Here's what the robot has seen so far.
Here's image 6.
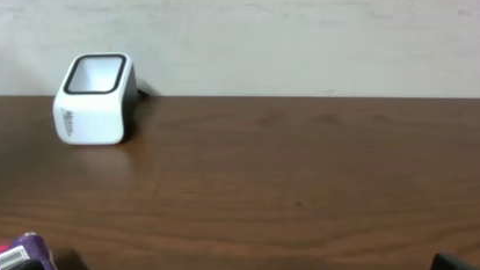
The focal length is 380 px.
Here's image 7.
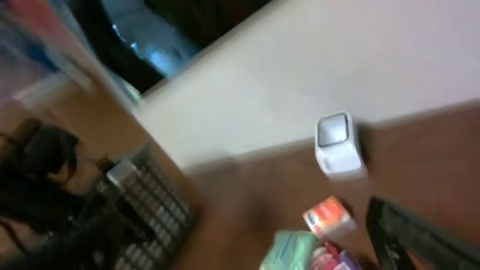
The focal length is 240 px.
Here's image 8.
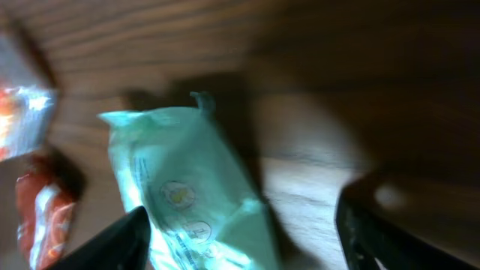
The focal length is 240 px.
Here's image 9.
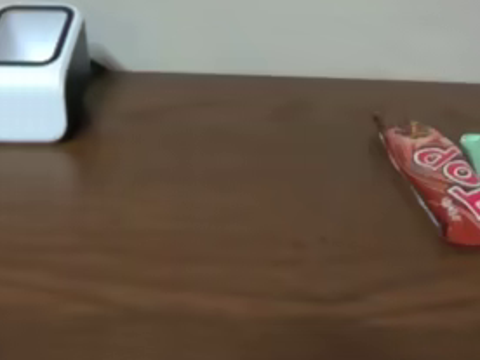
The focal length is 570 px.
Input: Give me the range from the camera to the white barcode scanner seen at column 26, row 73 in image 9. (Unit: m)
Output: 0.462m or so.
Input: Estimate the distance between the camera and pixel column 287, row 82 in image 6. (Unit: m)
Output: The camera is 0.604m from pixel column 287, row 82 in image 6.
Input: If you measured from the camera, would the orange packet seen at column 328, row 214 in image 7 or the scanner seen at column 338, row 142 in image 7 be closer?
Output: The orange packet is nearer the lens.
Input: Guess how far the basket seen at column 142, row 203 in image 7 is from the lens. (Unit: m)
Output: About 0.595m from the camera.
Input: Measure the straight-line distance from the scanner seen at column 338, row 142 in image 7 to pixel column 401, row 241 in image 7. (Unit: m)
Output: It's about 0.476m.
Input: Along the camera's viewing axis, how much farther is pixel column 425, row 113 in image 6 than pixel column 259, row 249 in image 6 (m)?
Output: Depth difference is 0.224m.
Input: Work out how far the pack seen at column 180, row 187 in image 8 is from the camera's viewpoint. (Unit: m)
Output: That's 0.099m.
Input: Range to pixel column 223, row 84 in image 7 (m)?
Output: That's 0.745m.
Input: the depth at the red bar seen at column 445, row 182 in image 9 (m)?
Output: 0.401m, roughly.
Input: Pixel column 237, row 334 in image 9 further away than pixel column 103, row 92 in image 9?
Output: No
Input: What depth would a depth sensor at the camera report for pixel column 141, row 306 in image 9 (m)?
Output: Looks like 0.335m.
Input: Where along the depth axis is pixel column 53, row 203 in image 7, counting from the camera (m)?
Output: Somewhere near 0.306m.
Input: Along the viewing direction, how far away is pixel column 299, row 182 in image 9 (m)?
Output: Looks like 0.444m.
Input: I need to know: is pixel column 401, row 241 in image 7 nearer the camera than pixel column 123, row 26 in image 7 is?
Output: Yes
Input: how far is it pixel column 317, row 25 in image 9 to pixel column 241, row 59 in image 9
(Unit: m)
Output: roughly 0.091m
